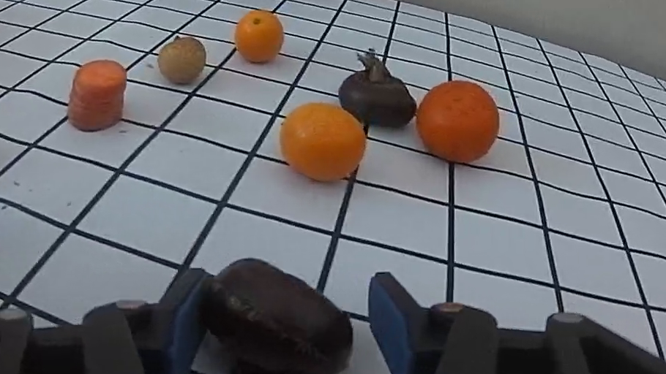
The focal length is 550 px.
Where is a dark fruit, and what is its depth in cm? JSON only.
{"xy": [279, 329], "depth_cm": 12.1}
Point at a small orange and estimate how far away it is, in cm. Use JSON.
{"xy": [320, 138], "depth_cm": 22.8}
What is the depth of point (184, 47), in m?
0.292
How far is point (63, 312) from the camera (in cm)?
16.1
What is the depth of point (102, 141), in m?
0.246
